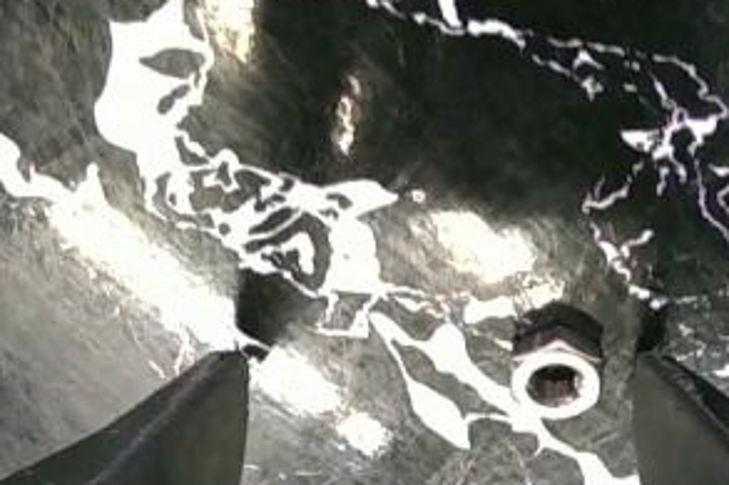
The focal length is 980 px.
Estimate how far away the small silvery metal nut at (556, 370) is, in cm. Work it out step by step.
Physical span ≈ 1.8 cm
Edges: (556, 304), (556, 419)
Span in pixels = 419 − 304 = 115 px
Depth = focal length × physical span / span in pixels = 980 × 1.8 / 115 = 15.3 cm
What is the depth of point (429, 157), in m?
0.132
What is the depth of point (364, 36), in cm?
12.3
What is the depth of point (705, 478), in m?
0.107
